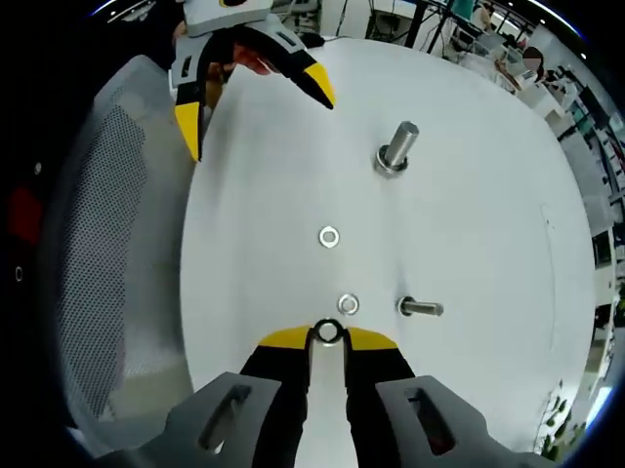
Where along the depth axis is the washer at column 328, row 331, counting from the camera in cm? 13.3 cm
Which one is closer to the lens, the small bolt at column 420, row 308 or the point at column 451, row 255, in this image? the small bolt at column 420, row 308
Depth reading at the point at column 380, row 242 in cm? 19.3 cm
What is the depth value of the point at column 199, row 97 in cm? 11.2 cm
